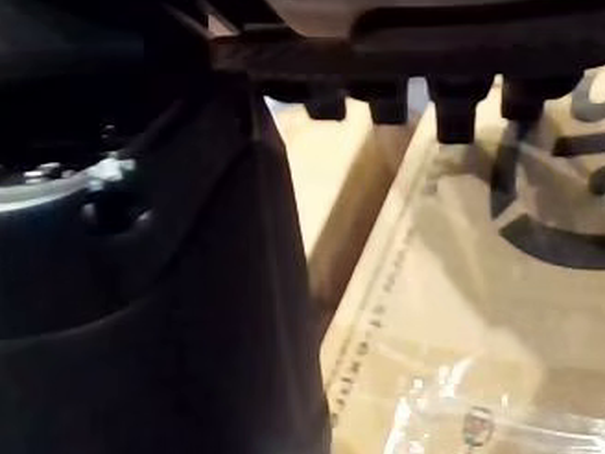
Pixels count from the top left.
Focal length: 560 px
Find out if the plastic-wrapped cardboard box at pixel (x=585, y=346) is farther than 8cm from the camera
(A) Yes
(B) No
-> (A) Yes
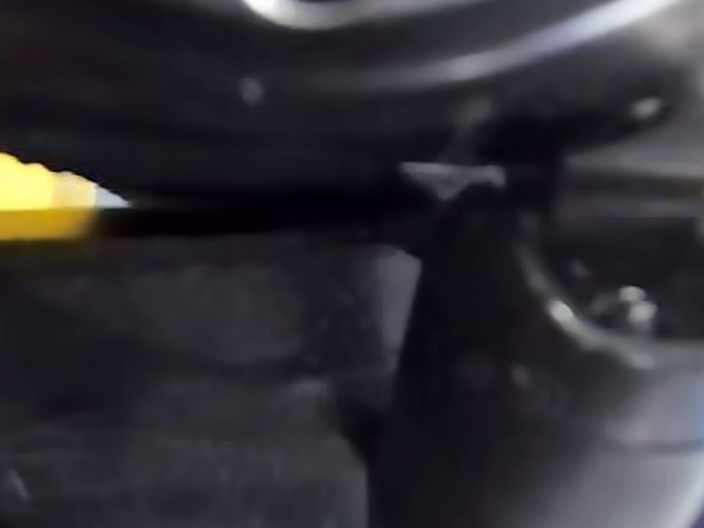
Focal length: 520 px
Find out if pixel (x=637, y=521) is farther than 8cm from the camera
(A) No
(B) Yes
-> (A) No
